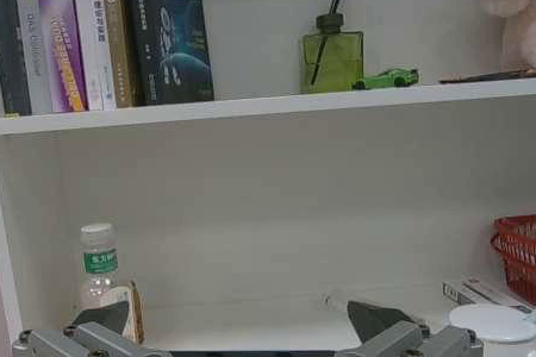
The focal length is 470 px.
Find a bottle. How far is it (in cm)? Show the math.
Location: (330, 52)
Edges: (301, 53), (362, 53)
Apparent size = 362 - 301 = 61 px
Physical size ≈ 9.0 cm
Depth = focal length * physical size / apparent size = 470 * 9.0 / 61 = 69.3 cm
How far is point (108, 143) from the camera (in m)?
0.761
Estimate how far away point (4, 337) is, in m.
0.674
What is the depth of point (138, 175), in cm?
77.3
